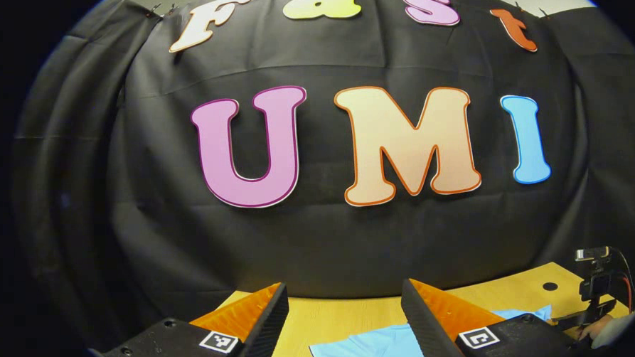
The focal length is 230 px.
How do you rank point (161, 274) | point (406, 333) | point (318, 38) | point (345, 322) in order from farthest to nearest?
1. point (161, 274)
2. point (318, 38)
3. point (345, 322)
4. point (406, 333)

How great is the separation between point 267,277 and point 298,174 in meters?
0.339

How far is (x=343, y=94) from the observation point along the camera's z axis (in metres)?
0.482

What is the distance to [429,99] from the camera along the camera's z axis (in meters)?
0.454

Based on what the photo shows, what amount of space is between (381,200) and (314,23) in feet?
1.893

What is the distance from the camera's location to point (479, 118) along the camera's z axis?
433mm

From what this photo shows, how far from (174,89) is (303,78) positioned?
40.9cm

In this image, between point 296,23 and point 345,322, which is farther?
point 296,23

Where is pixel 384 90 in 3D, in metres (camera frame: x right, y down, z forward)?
(0.147, -0.231, 0.469)

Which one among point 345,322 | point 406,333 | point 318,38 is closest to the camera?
point 406,333

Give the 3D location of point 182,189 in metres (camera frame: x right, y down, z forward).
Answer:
(-0.382, 0.030, 0.558)

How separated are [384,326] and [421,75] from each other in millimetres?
684

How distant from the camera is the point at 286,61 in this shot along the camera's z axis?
1.640 ft

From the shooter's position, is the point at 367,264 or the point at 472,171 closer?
the point at 472,171

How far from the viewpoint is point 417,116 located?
18.19 inches

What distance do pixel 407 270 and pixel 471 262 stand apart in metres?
0.185

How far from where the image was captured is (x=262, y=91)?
50.1 cm

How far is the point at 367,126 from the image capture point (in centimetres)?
47.6

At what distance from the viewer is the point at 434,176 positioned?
1.516ft

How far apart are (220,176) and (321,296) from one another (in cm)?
44.8

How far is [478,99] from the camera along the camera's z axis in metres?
0.433

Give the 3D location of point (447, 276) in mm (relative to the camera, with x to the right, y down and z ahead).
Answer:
(342, 301, 482)

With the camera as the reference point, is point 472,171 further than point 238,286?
No
